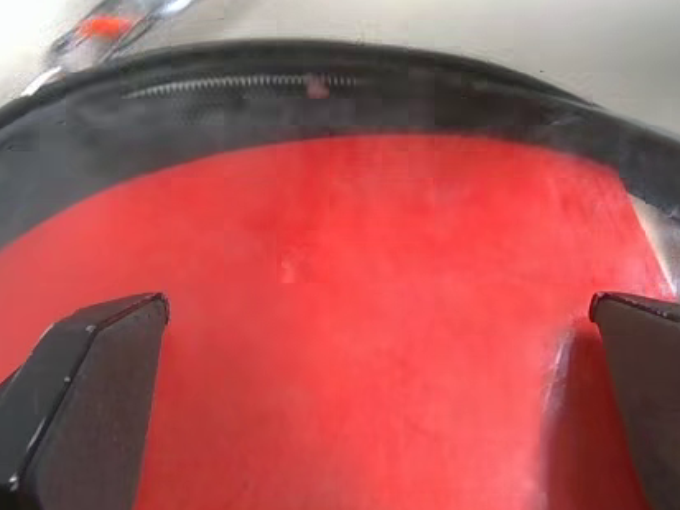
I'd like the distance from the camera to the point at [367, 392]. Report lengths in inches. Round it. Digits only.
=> 4
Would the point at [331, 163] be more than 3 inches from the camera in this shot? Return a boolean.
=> true
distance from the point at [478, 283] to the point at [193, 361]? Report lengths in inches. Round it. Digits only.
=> 2
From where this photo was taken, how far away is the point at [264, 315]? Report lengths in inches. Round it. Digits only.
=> 4
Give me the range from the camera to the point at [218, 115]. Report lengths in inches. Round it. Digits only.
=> 5
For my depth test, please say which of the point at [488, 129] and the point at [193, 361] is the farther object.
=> point at [488, 129]
